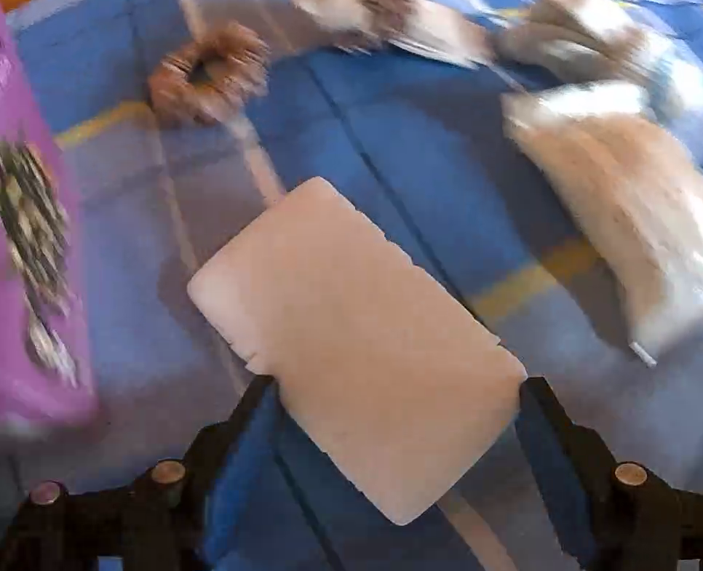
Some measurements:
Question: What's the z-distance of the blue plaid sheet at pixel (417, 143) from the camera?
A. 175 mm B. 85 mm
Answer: A

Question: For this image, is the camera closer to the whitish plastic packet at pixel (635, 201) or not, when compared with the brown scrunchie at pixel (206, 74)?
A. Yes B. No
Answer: A

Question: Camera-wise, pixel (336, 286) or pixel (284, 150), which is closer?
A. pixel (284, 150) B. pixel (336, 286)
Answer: B

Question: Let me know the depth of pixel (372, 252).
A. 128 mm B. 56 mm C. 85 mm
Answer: A

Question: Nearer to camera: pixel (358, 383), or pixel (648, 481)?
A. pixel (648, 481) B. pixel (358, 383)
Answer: A

